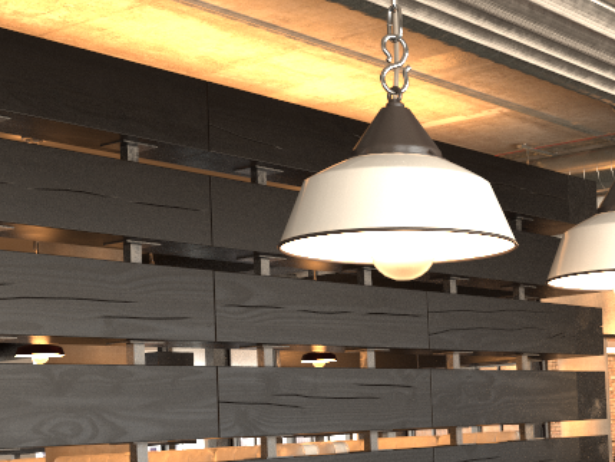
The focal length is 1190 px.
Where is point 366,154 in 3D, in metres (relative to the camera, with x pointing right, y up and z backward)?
(0.09, 0.12, -1.94)

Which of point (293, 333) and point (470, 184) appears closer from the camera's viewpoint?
point (470, 184)

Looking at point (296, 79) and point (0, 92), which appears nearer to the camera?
point (0, 92)

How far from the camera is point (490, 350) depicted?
21.0 feet

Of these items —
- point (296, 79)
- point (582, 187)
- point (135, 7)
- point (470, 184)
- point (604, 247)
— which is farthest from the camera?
point (582, 187)

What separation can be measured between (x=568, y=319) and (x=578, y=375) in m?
0.33

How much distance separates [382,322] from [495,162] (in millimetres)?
1258

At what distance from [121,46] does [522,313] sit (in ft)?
7.44

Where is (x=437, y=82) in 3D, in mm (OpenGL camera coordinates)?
(649, 781, -6551)

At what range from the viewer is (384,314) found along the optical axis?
19.4ft

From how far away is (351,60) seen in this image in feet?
20.7

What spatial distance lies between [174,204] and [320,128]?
870 millimetres

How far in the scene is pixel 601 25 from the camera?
14.3ft

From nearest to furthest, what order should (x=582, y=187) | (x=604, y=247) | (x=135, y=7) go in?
(x=604, y=247), (x=135, y=7), (x=582, y=187)

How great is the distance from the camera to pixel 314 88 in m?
6.81

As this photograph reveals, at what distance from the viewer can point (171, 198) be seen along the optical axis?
525 cm

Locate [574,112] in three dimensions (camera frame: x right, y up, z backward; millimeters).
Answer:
(1473, 723, -7082)

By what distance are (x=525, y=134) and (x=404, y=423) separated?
8.07ft

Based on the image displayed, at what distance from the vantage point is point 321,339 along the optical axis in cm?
565

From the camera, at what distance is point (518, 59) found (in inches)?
203

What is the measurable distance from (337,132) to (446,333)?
111 centimetres

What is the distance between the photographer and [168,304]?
5167 millimetres

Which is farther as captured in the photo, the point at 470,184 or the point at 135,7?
the point at 135,7
